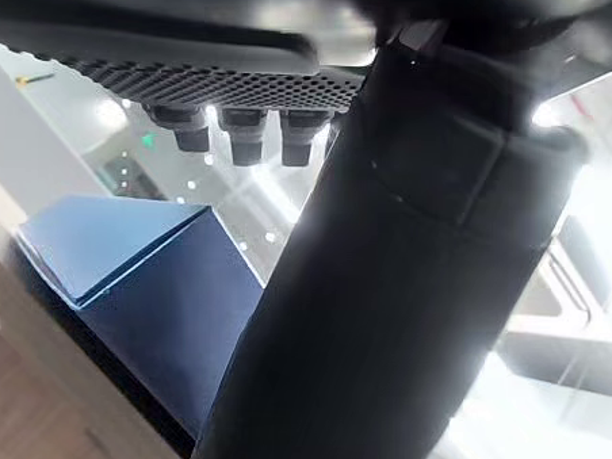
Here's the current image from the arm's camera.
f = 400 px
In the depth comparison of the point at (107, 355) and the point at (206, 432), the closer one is the point at (206, 432).
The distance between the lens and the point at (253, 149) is 15.5 centimetres.
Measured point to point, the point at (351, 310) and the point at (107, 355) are 14.0 centimetres apart.
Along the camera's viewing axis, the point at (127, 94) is 8.9 centimetres out.
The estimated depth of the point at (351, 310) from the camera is 5.3 centimetres.
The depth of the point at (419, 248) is 5.2 centimetres.
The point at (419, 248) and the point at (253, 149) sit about 11.4 centimetres from each other.
